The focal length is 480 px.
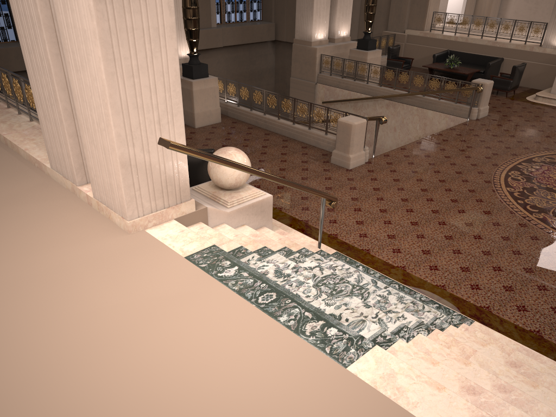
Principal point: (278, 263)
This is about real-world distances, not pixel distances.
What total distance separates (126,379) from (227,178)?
9.60 feet

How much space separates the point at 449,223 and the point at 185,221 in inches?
156

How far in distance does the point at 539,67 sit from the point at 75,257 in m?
14.7

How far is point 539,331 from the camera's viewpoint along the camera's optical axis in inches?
193

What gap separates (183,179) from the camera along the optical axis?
15.3ft

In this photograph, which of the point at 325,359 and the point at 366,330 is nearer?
the point at 325,359

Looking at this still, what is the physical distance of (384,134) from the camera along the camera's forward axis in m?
13.2

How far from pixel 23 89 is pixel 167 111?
3.67 m

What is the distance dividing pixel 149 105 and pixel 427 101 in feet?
31.6

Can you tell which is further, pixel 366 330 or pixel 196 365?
pixel 366 330

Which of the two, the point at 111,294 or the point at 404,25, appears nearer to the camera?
the point at 111,294

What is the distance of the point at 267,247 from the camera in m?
4.83

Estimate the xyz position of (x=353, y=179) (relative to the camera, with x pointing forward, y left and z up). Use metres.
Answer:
(8.14, -1.28, 1.43)

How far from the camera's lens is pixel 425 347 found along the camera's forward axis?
11.9 ft

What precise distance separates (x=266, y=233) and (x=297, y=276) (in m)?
1.32

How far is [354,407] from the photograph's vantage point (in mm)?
2800

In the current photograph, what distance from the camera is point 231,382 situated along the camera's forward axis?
2944 mm

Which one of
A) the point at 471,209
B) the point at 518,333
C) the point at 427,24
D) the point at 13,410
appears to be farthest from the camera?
the point at 427,24

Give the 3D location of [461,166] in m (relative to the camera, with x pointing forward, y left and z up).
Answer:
(8.73, -3.35, 1.76)

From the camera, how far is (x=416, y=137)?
12495 mm

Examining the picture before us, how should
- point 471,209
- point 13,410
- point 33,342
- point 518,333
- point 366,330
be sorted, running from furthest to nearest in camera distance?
point 471,209 → point 518,333 → point 366,330 → point 33,342 → point 13,410

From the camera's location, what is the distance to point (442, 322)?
14.0 ft

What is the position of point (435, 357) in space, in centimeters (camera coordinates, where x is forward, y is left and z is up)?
(354, -117, -70)
